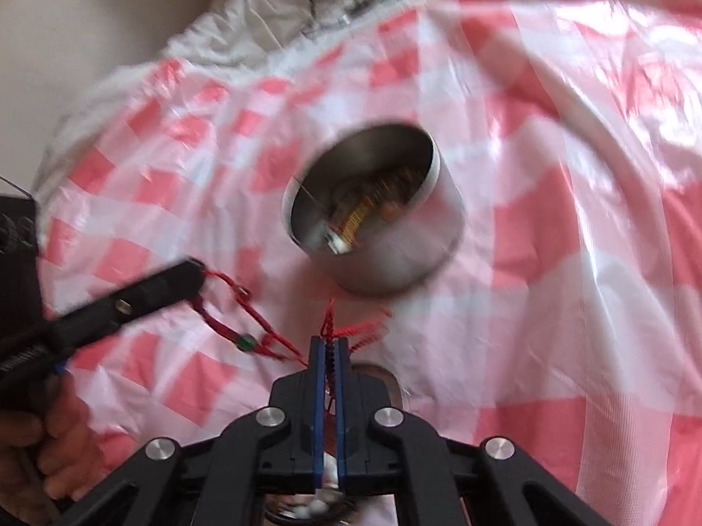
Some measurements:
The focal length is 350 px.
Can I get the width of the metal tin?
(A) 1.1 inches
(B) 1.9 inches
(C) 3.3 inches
C
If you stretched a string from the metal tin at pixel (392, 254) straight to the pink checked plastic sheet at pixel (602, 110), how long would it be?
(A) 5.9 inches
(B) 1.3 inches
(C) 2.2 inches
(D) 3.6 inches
A
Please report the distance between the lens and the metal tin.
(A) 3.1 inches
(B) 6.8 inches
B
